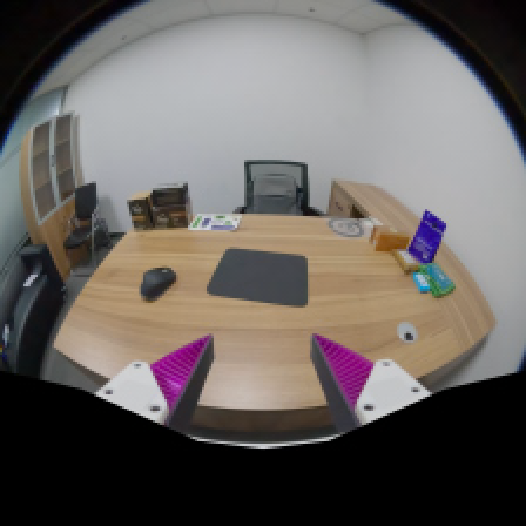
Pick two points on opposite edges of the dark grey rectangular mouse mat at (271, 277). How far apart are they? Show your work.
True span: about 25.8 cm
Opposite edges: (214, 271), (307, 281)
Span in the image = sqrt((307 - 214)^2 + (281 - 271)^2) = 94 px
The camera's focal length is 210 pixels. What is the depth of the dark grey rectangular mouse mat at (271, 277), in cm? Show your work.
Depth = focal length * true span / span in the image = 210 * 25.8 / 94 = 57.6 cm
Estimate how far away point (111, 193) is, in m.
1.765
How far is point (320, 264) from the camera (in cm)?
61.4
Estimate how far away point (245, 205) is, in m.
1.255
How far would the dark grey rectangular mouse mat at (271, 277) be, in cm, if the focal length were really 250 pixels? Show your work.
Depth = focal length * true span / span in the image = 250 * 25.8 / 94 = 68.6 cm
